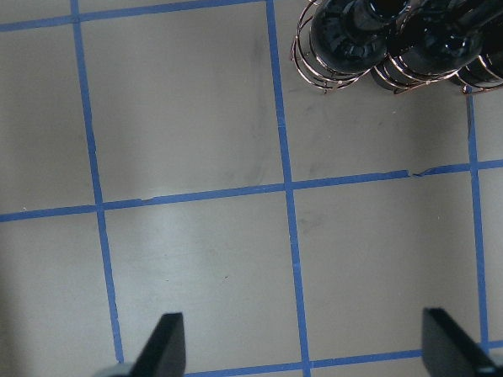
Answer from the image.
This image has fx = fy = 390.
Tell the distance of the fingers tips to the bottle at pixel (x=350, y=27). 22.4cm from the fingertips.
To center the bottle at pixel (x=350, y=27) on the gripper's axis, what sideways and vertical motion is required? It's 4.8cm right and 15.8cm up in the gripper's frame.
